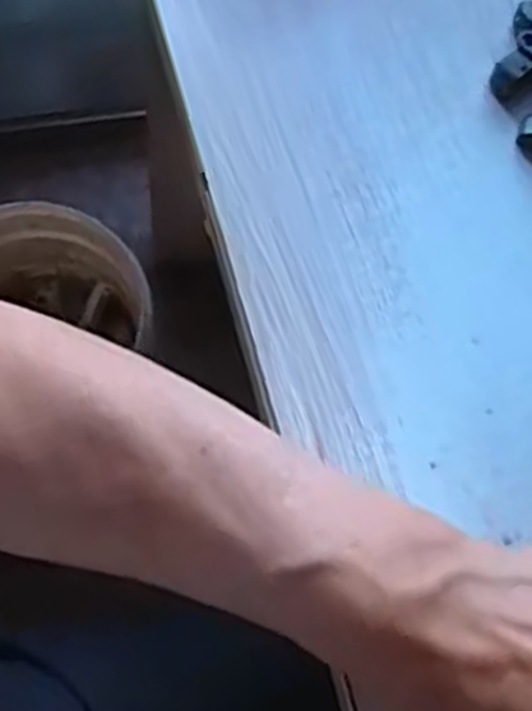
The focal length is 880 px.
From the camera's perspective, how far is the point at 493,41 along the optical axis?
1.481ft

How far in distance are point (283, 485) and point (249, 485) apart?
0.014m

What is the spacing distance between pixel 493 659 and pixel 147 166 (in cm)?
101.9

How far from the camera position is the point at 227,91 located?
427 millimetres

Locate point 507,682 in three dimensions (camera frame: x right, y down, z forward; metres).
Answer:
(0.076, 0.102, 0.303)

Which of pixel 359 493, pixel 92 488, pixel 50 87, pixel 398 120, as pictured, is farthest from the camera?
pixel 50 87

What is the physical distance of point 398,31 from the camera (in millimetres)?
453

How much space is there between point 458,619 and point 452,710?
31mm

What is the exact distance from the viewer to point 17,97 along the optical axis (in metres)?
1.398

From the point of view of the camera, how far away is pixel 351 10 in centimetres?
46.1

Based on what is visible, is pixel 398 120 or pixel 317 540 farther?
pixel 398 120

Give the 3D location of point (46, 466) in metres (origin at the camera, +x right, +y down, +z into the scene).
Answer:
(-0.074, 0.037, 0.299)

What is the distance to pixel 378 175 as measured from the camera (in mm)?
422

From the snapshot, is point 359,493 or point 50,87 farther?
point 50,87

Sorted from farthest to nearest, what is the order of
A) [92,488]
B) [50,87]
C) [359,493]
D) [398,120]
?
[50,87]
[398,120]
[359,493]
[92,488]

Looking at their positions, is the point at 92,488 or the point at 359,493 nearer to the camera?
the point at 92,488

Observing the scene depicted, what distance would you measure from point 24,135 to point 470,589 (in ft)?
3.465

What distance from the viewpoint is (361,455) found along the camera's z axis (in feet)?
1.223

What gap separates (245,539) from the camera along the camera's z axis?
30.9cm

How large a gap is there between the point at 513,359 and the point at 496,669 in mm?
137

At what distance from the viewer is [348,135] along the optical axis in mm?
429

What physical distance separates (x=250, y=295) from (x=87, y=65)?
3.707 ft

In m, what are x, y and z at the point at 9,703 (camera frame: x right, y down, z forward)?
(-0.130, 0.173, 0.467)
